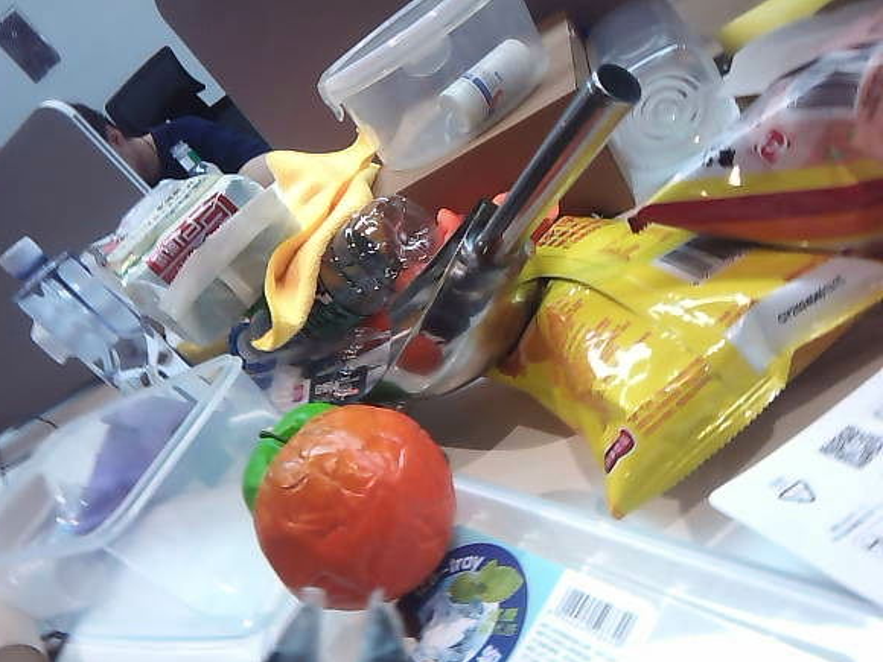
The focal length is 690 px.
How far must the end effector move forward until its tips are level with the scoop at (468, 306)?
Approximately 21.2 cm.
Could you tell me how far to the left or right the scoop at (468, 306) is from the fingers?
Right: 3.3 cm.
